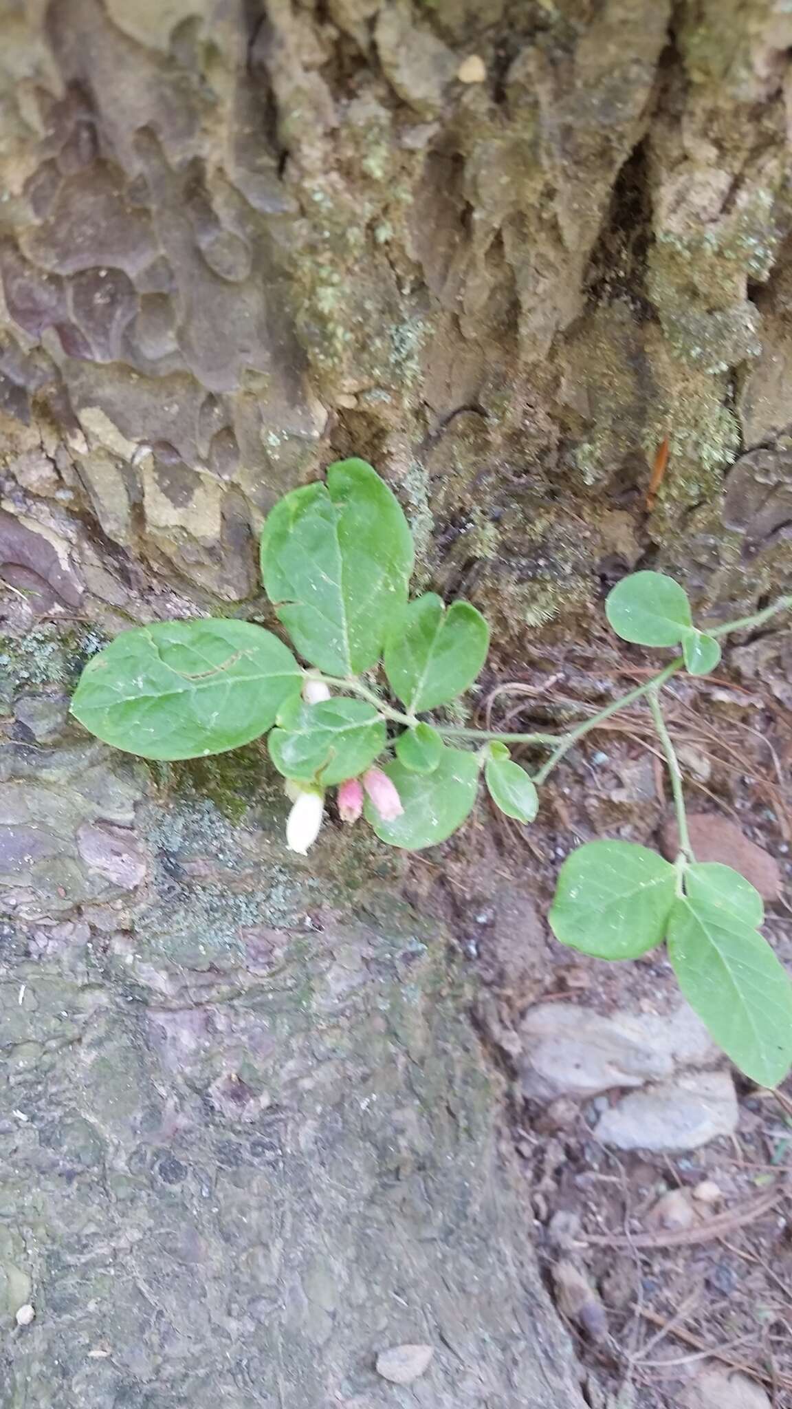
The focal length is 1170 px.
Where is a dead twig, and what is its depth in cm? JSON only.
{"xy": [694, 1233], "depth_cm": 18.0}
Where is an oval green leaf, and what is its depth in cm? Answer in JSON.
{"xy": [185, 688], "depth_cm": 13.5}
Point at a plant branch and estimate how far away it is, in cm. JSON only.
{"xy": [672, 772], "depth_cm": 15.1}
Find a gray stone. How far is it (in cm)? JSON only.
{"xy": [606, 1048], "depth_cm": 18.2}
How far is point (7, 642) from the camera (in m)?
0.14
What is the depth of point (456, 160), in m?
0.12
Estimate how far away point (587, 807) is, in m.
0.18
